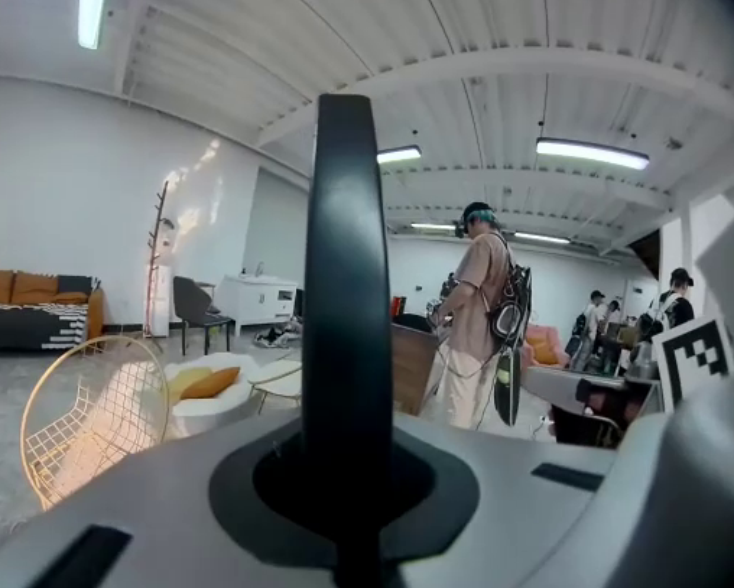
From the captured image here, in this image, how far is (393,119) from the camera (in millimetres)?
2127

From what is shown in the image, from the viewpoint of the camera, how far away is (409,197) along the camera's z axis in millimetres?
4382

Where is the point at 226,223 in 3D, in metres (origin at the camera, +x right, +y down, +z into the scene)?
(-1.954, -1.012, 2.596)

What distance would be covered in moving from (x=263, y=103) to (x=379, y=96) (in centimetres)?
143.7

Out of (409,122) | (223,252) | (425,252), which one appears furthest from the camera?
(425,252)

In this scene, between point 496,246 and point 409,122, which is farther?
point 409,122

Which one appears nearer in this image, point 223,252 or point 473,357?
point 473,357

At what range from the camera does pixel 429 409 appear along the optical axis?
1.844m

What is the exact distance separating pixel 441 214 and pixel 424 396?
4.220 metres

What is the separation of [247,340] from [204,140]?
2.774m

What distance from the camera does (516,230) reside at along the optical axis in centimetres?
439.8

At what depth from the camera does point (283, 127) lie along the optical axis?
2.179 metres

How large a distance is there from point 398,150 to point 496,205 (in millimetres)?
2703

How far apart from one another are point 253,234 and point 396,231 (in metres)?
3.558

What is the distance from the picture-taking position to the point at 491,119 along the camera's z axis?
5.918ft

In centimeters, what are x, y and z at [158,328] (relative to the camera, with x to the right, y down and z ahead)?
(-237.8, 41.0, 183.0)

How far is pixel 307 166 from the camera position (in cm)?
344.0

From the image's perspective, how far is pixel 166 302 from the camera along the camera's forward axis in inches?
74.81

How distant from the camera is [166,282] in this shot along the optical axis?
1.880 metres

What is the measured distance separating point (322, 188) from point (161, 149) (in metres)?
3.349

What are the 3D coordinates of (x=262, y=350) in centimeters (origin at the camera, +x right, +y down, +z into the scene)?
(-120.4, 66.4, 230.4)

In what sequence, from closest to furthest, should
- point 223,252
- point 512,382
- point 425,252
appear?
point 512,382, point 223,252, point 425,252

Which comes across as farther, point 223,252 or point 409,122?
point 223,252
